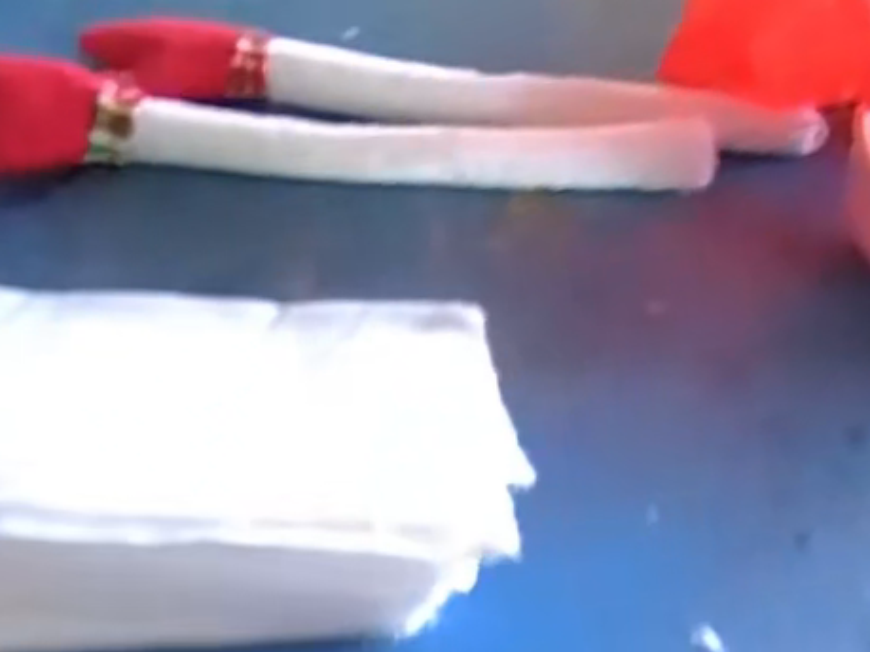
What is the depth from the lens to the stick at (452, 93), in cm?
60.7
